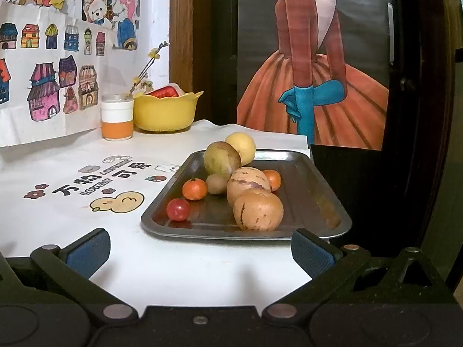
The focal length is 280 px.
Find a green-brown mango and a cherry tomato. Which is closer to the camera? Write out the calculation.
Green-brown mango: at (222, 160), depth ≈ 37.9 cm
Cherry tomato: at (178, 209), depth ≈ 28.2 cm
Compare the depths: 28.2 < 37.9
Closer to the camera: cherry tomato
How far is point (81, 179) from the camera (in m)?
0.40
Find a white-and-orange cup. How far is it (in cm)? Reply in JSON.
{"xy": [117, 117], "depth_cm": 63.4}
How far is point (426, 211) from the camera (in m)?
0.70
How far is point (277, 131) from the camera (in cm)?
103.5
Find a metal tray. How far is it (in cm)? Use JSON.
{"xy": [314, 200], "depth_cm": 31.8}
